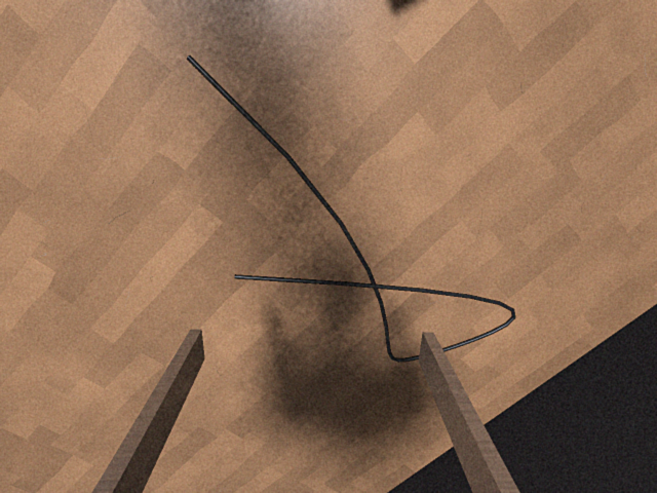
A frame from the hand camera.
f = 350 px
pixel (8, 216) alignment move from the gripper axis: 18.6cm to the left and 2.6cm up
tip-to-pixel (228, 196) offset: 5.3cm to the left, 3.6cm up and 10.3cm forward
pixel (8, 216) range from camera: 21.4cm
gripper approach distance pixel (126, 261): 10.2cm
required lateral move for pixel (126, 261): Left
